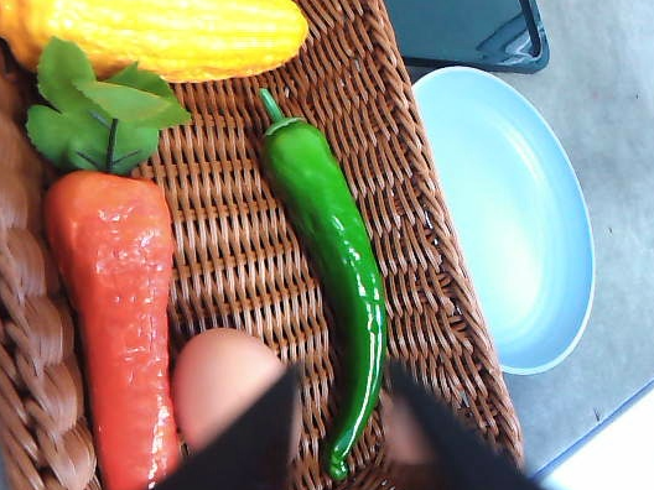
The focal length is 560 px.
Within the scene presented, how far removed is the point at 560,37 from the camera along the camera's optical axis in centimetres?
51.0

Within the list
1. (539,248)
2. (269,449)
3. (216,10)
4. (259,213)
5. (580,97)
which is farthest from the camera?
(580,97)

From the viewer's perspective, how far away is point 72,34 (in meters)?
0.197

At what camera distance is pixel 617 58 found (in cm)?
57.0

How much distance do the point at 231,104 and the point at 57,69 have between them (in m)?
0.104

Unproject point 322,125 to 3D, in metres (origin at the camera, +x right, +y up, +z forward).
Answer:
(-0.002, 0.063, 0.294)

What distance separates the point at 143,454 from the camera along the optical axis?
0.647 feet

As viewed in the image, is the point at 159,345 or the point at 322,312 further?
the point at 322,312

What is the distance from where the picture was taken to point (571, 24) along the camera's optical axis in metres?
0.531

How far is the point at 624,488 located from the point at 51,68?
43.7 centimetres

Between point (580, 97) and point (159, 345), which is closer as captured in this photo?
point (159, 345)

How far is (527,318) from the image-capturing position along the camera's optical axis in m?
0.380

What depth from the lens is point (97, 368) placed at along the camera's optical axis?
0.196 metres

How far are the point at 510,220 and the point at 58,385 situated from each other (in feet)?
1.021

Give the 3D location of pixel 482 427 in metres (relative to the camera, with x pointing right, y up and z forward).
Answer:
(0.075, -0.088, 0.271)

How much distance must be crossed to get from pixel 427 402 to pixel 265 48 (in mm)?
196

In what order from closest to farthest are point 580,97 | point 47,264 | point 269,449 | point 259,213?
point 269,449
point 47,264
point 259,213
point 580,97

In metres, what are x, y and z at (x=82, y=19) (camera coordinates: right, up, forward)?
(-0.084, 0.078, 0.197)

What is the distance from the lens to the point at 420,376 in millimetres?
282

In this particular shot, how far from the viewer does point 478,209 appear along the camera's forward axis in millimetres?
380

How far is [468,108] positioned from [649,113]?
31.2 cm

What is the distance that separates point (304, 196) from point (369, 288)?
0.175ft

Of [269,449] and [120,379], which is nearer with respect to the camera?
[269,449]
